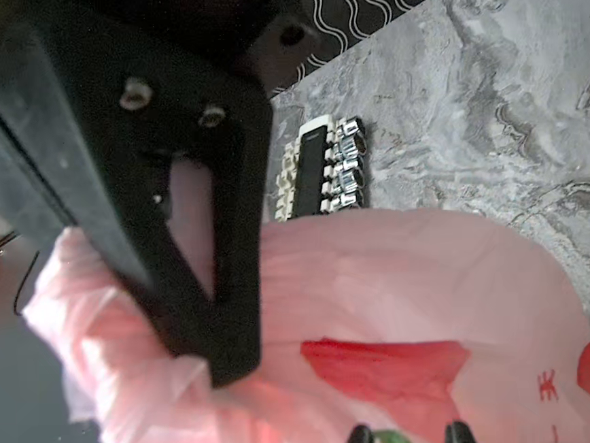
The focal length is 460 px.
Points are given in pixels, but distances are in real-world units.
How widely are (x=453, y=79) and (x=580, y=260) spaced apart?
0.26 metres

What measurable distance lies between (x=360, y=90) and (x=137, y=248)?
1.751 ft

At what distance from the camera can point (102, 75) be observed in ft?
0.35

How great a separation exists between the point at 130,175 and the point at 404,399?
0.260 feet

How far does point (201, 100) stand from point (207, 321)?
0.05m

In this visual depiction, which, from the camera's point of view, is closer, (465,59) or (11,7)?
(11,7)

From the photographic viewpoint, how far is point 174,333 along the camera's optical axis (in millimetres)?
101

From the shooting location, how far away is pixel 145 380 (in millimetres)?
94

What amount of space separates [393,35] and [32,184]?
0.59 meters

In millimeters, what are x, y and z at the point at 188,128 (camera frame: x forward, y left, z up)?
(127, 25, 23)

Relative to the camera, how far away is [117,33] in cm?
11.1

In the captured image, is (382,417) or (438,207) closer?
(382,417)

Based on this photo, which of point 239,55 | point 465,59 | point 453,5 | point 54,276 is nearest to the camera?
point 54,276

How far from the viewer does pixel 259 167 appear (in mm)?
133

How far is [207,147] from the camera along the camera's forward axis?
0.13m

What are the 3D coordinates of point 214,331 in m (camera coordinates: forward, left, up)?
(0.105, 0.015, -0.021)

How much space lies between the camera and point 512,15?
0.50 metres

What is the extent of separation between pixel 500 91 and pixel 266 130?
406mm

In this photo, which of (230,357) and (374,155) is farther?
(374,155)

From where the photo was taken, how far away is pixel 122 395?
92mm

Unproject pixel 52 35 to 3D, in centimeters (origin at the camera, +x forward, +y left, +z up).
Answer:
(10.2, 4.5, 3.4)

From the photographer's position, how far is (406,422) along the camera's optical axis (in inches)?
4.37

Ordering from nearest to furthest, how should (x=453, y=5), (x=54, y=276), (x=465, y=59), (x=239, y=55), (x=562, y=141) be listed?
(x=54, y=276) → (x=239, y=55) → (x=562, y=141) → (x=465, y=59) → (x=453, y=5)
